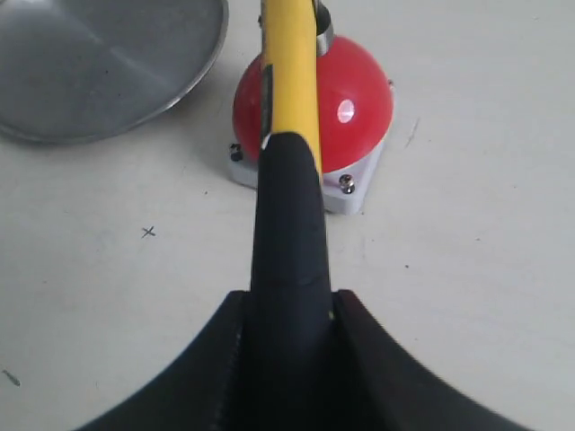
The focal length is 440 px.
**distance from camera to the spot at (273,371)? Reply in plain English.**
Roughly 8.8cm from the viewpoint.

**Depth estimate for the spot at (544,16), please. Reply in plain English.**
Roughly 32.5cm from the viewpoint.

**How far does the camera sit from the spot at (290,268)? Reply in plain English.**
The spot at (290,268) sits about 9.6cm away.

**What's nearer the camera in this picture, the spot at (249,361) or the spot at (66,94)? Reply in plain English.**
The spot at (249,361) is closer.

**Calculate the distance from the spot at (165,262) to the spot at (66,94). Reply in plain English.**
16.1cm

**camera to the spot at (436,101) distance pls
Reply in plain English.**
Looks like 29.9cm.

